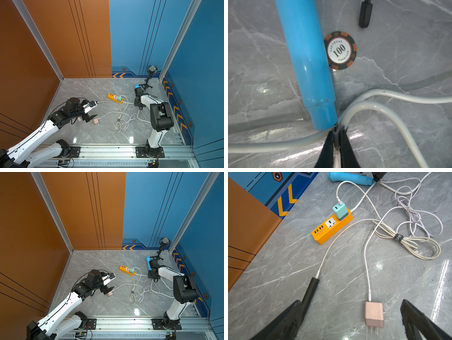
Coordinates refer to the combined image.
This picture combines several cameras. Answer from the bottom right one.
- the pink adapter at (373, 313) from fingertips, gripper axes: right by 2.0 inches, down by 5.6 inches, forward by 3.2 inches
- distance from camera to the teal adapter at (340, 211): 12.9 inches
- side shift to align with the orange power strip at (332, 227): left by 2.7 inches
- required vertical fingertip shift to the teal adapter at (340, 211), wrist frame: up by 1.5 inches
